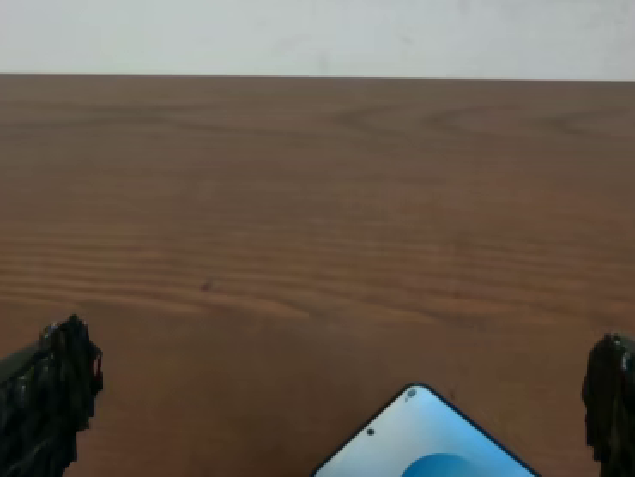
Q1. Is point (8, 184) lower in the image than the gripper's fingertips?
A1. No.

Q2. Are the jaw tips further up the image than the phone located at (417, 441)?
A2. Yes.

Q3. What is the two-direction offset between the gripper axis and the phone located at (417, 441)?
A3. Right: 35 millimetres, down: 145 millimetres.

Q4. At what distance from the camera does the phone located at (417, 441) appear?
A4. 246 millimetres.

